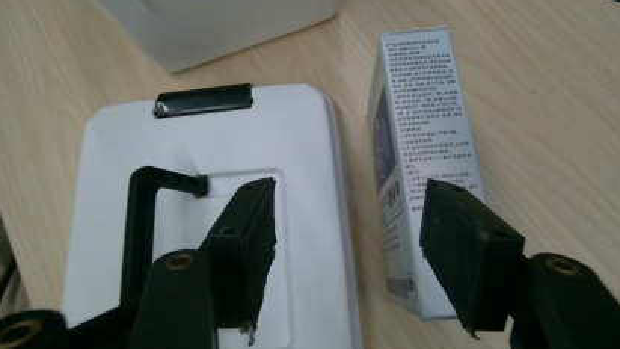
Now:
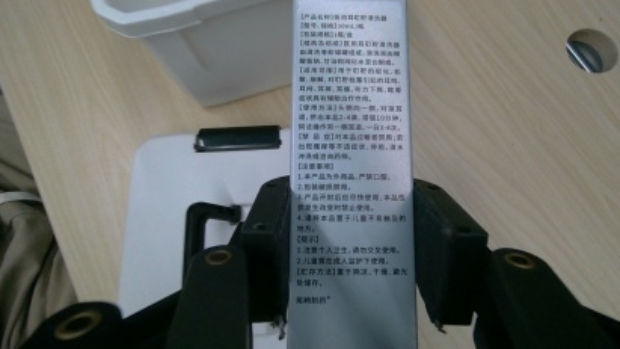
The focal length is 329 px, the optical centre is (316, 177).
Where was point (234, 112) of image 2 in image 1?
[204, 77]
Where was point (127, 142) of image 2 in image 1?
[86, 118]
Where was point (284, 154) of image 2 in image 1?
[257, 115]
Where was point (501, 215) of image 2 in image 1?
[525, 175]
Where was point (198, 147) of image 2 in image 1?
[158, 113]
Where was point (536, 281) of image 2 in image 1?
on the gripper
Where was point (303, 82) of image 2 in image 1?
moved
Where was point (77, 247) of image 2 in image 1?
[29, 237]
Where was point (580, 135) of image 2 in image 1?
[617, 75]
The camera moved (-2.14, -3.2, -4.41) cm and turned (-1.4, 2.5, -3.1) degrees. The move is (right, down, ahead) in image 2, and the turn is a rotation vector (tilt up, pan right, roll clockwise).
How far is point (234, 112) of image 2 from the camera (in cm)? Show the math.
In image 1: (204, 77)
Lens distortion: small
Without the rotation = (204, 77) rotated by (1.4, -2.5, 3.1) degrees = (193, 60)
Parallax in y = 60 - 112 = -52 px
Pixels from centre = 60 - 177 = -117 px
Depth = (focal length * move down - pixels from centre * move ahead) / parallax = (329 * (-3.2) - (-117) * (-4.41)) / (-52) = (-1052.8 - 515.97) / (-52) = -1568.77 / (-52) = 30.2 cm
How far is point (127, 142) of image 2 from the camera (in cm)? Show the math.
In image 1: (86, 118)
Lens distortion: small
Without the rotation = (86, 118) rotated by (1.4, -2.5, 3.1) degrees = (67, 94)
Parallax in x = 67 - 127 = -60 px
Pixels from centre = 67 - 316 = -249 px
Depth = (focal length * move right - pixels from centre * move ahead) / parallax = (329 * (-2.14) - (-249) * (-4.41)) / (-60) = (-704.06 - 1098.09) / (-60) = -1802.15 / (-60) = 30.0 cm
